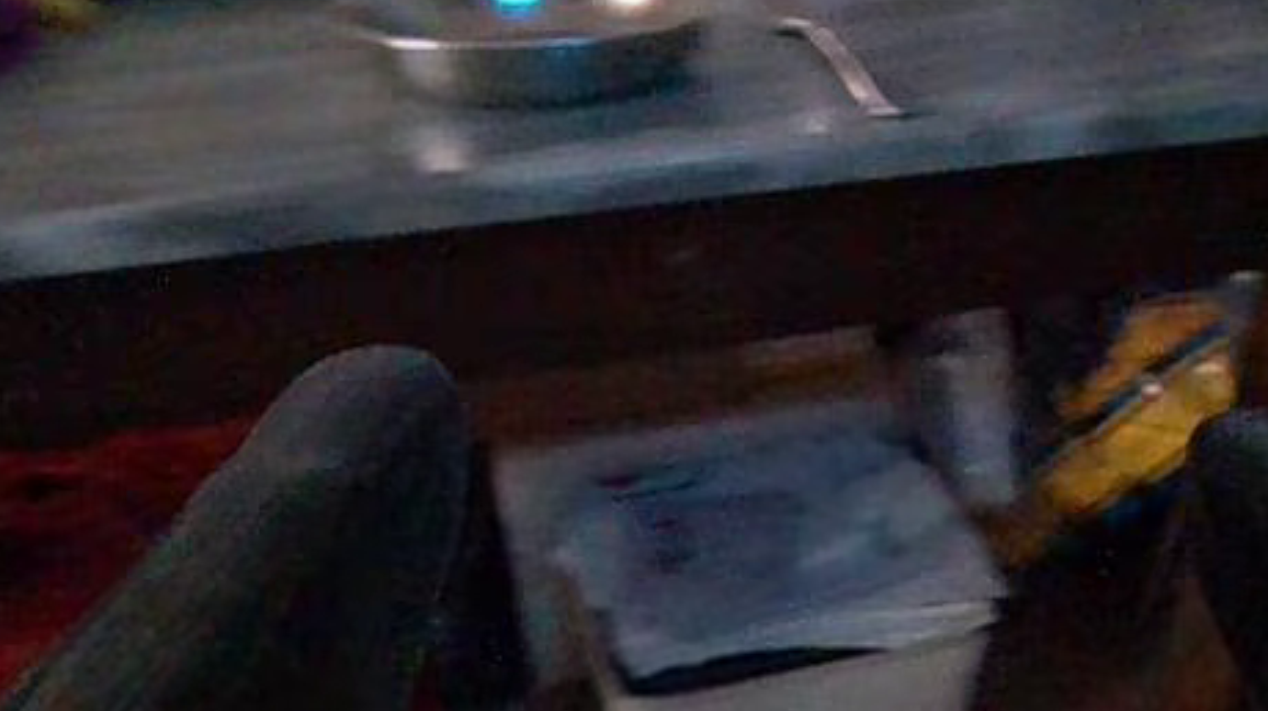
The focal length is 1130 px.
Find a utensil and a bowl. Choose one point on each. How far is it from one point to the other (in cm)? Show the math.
Utensil: at (828, 42), depth ≈ 49.5 cm
Bowl: at (464, 12), depth ≈ 47.6 cm
Offset in the image plane ≈ 15.6 cm
Depth offset = 49.5 - 47.6 = 1.9 cm
Total distance = √(offset in the image plane² + depth offset²) = √(15.6² + 1.9²) = 15.7 cm
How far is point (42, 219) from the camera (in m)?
0.341
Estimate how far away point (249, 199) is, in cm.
35.1
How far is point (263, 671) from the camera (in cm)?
6.3
